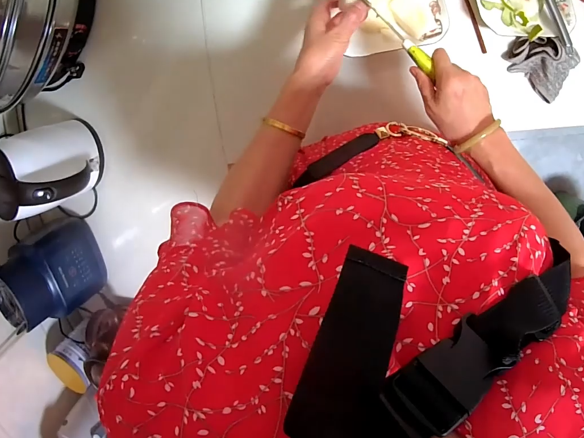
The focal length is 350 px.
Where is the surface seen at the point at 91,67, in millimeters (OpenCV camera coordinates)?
(-426, -294, 590)

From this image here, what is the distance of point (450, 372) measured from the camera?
13.2cm

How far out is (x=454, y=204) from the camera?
0.658 feet

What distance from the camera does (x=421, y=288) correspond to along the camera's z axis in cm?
16.9

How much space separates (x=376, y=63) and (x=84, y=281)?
72.1cm

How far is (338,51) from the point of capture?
1.170ft

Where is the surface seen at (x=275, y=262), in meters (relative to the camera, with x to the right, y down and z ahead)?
(-0.009, 0.024, 0.191)

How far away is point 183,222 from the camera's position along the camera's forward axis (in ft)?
1.02

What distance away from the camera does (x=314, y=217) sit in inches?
7.99

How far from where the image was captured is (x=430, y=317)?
162 mm

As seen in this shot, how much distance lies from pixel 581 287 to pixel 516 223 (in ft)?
0.45

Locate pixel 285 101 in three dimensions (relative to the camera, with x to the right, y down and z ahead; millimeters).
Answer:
(-8, -129, 370)

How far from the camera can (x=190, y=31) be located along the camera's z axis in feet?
1.69

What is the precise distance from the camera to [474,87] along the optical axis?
1.065ft

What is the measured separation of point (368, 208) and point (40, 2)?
1.978 feet
